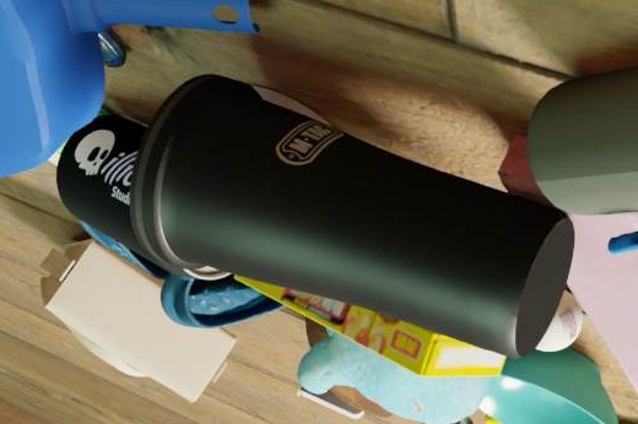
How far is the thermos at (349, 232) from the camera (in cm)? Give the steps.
Opposite edges: (136, 157), (570, 269)
Physical span across the line of sight ≈ 22.7 cm
Span in the image = √((570 − 136)² + (269 − 157)²) = 448 px
Focal length ≈ 1130 px
Distance from the camera = focal length × physical span ÷ span in the image = 1130 × 22.7 ÷ 448 = 57.3 cm
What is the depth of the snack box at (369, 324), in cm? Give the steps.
Opposite edges: (236, 279), (501, 370)
Physical span across the line of sight ≈ 15.9 cm
Span in the image = √((501 − 236)² + (370 − 279)²) = 280 px
Distance from the camera = focal length × physical span ÷ span in the image = 1130 × 15.9 ÷ 280 = 64.2 cm
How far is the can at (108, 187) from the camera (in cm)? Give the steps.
Opposite edges: (102, 114), (191, 277)
Physical span across the line of sight ≈ 12.3 cm
Span in the image = √((191 − 102)² + (277 − 114)²) = 186 px
Distance from the camera = focal length × physical span ÷ span in the image = 1130 × 12.3 ÷ 186 = 74.7 cm
